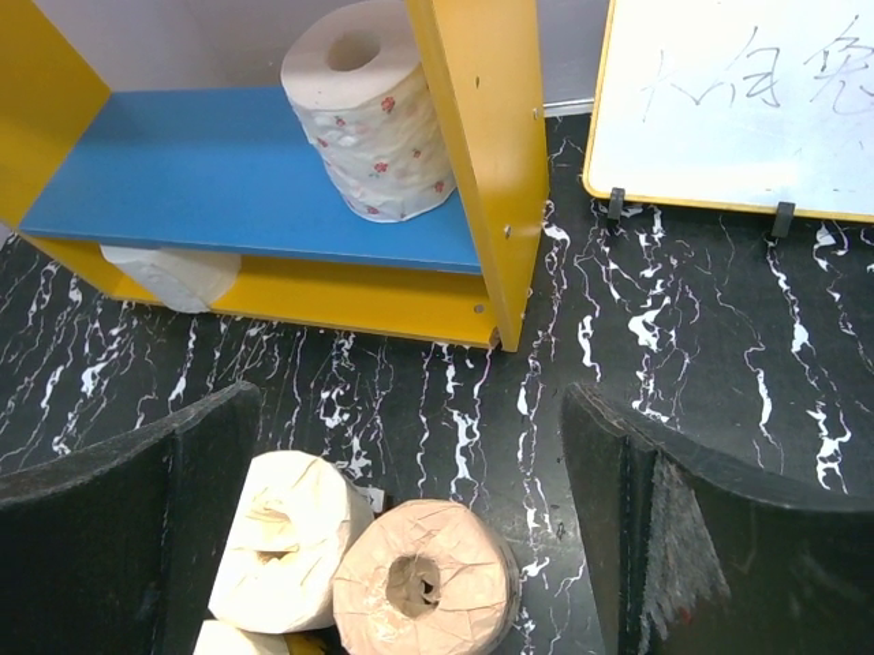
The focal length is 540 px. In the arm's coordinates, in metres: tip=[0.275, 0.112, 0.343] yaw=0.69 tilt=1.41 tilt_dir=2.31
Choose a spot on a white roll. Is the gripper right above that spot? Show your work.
White roll: pixel (353, 78)
Going straight down, the gripper lands at: (528, 551)
Gap right in the image ~ -0.060 m
Gap up in the image ~ 0.246 m
Image right, in the arm's axes = (cos(yaw), sin(yaw)) = (cos(0.69), sin(0.69)) = (0.771, 0.637)
Image up, in the arm's axes = (-sin(yaw), cos(yaw)) = (-0.637, 0.771)
Move = gap right * image right + gap up * image up = -0.060 * (0.771, 0.637) + 0.246 * (-0.637, 0.771) = (-0.203, 0.151) m
Target = tip + move = (0.275, 0.112) + (-0.203, 0.151) = (0.072, 0.263) m
Distance to move = sqrt((-0.203)**2 + 0.151**2) = 0.253 m
Lined up (within 0.02 m)? 0.253 >= 0.02, so no
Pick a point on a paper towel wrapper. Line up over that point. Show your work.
Paper towel wrapper: pixel (426, 583)
Going straight down, the gripper lands at: (528, 551)
Gap right in the image ~ -0.063 m
Gap up in the image ~ -0.027 m
Image right, in the arm's axes = (cos(yaw), sin(yaw)) = (cos(0.69), sin(0.69)) = (0.771, 0.637)
Image up, in the arm's axes = (-sin(yaw), cos(yaw)) = (-0.637, 0.771)
Move = gap right * image right + gap up * image up = -0.063 * (0.771, 0.637) + (-0.027) * (-0.637, 0.771) = (-0.031, -0.061) m
Target = tip + move = (0.275, 0.112) + (-0.031, -0.061) = (0.244, 0.051) m
Distance to move = sqrt((-0.031)**2 + (-0.061)**2) = 0.068 m
Lined up to begin with (within 0.02 m)? 0.068 >= 0.02, so no
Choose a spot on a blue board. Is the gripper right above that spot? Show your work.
Blue board: pixel (213, 169)
Going straight down, the gripper lands at: (528, 551)
Gap right in the image ~ -0.252 m
Gap up in the image ~ 0.330 m
Image right, in the arm's axes = (cos(yaw), sin(yaw)) = (cos(0.69), sin(0.69)) = (0.771, 0.637)
Image up, in the arm's axes = (-sin(yaw), cos(yaw)) = (-0.637, 0.771)
Move = gap right * image right + gap up * image up = -0.252 * (0.771, 0.637) + 0.330 * (-0.637, 0.771) = (-0.405, 0.094) m
Target = tip + move = (0.275, 0.112) + (-0.405, 0.094) = (-0.130, 0.206) m
Distance to move = sqrt((-0.405)**2 + 0.094**2) = 0.416 m
Lined up (within 0.02 m)? 0.416 >= 0.02, so no
